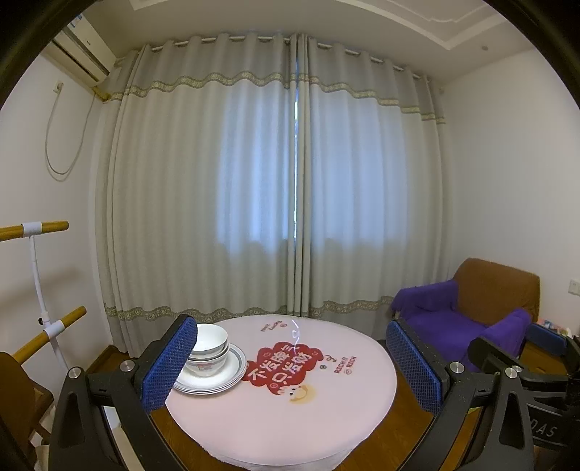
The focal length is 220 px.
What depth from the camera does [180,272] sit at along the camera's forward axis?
1288mm

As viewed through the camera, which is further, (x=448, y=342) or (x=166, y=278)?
(x=166, y=278)

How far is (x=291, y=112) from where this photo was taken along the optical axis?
1197 millimetres

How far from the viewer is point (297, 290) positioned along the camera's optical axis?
1.38 meters

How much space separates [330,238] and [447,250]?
3.252 feet

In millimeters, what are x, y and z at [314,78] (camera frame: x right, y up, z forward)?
(189, 1148, 1152)

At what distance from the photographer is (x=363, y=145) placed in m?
1.29

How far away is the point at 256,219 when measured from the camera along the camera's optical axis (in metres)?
1.31

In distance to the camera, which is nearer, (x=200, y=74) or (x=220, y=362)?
(x=220, y=362)

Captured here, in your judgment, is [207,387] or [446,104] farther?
[446,104]

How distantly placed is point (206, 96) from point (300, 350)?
1.43m

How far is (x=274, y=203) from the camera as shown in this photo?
4.298ft

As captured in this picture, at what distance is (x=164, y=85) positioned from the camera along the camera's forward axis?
3.363 ft

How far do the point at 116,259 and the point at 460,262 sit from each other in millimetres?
2401

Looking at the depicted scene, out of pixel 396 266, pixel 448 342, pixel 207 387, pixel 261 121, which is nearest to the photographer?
pixel 207 387

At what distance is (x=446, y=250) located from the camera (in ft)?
4.84

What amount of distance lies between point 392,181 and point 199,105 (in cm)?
132.1

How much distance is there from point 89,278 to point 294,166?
1.52m

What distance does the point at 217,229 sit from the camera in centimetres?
128.5

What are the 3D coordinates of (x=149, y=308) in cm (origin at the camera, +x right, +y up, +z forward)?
(-86.8, -33.3, 128.2)

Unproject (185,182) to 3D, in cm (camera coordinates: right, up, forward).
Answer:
(-57.2, 43.0, 119.5)

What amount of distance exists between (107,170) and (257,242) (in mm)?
1082

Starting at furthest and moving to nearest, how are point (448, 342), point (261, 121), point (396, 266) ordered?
1. point (396, 266)
2. point (261, 121)
3. point (448, 342)
